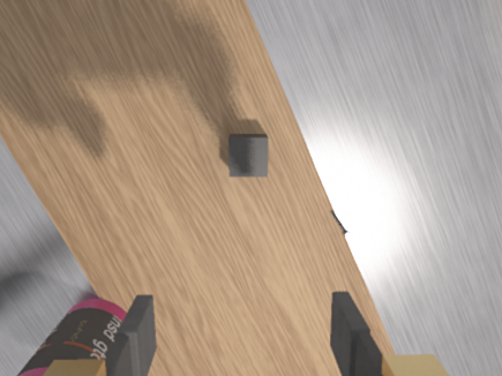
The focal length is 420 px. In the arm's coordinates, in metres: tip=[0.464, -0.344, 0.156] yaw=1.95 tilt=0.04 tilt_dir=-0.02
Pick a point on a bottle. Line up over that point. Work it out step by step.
Bottle: pixel (66, 341)
Going straight down, the gripper lands at: (243, 213)
Offset right in the picture ≈ -0.124 m
Offset up in the picture ≈ -0.072 m
Picture right, in the arm's axes = (cos(yaw), sin(yaw)) = (cos(1.95), sin(1.95)) = (-0.370, 0.929)
Picture up, in the arm's axes = (-sin(yaw), cos(yaw)) = (-0.929, -0.370)
Move = offset right × picture right + offset up × picture up = -0.124 × (-0.370, 0.929) + (-0.072) × (-0.929, -0.370) = (0.113, -0.089) m
Goal = tip + move = (0.464, -0.344) + (0.113, -0.089) = (0.577, -0.433) m
Distance to move = √(0.113² + (-0.089)²) = 0.144 m
Already lined up (within 0.02 m)? 0.144 ≥ 0.02, so no
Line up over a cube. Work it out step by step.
Cube: pixel (248, 155)
Going straight down, the gripper lands at: (243, 213)
Offset right in the picture ≈ 0.004 m
Offset up in the picture ≈ 0.050 m
Picture right, in the arm's axes = (cos(yaw), sin(yaw)) = (cos(1.95), sin(1.95)) = (-0.370, 0.929)
Picture up, in the arm's axes = (-sin(yaw), cos(yaw)) = (-0.929, -0.370)
Move = offset right × picture right + offset up × picture up = 0.004 × (-0.370, 0.929) + 0.050 × (-0.929, -0.370) = (-0.048, -0.015) m
Goal = tip + move = (0.464, -0.344) + (-0.048, -0.015) = (0.416, -0.359) m
Distance to move = √((-0.048)² + (-0.015)²) = 0.050 m
Already lined up (within 0.02 m)? 0.050 ≥ 0.02, so no
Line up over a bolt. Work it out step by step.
Bolt: pixel (342, 226)
Going straight down, the gripper lands at: (243, 213)
Offset right in the picture ≈ 0.077 m
Offset up in the picture ≈ -0.010 m
Picture right, in the arm's axes = (cos(yaw), sin(yaw)) = (cos(1.95), sin(1.95)) = (-0.370, 0.929)
Picture up, in the arm's axes = (-sin(yaw), cos(yaw)) = (-0.929, -0.370)
Move = offset right × picture right + offset up × picture up = 0.077 × (-0.370, 0.929) + (-0.010) × (-0.929, -0.370) = (-0.019, 0.075) m
Goal = tip + move = (0.464, -0.344) + (-0.019, 0.075) = (0.445, -0.269) m
Distance to move = √((-0.019)² + 0.075²) = 0.077 m
Already lined up (within 0.02 m)? 0.077 ≥ 0.02, so no
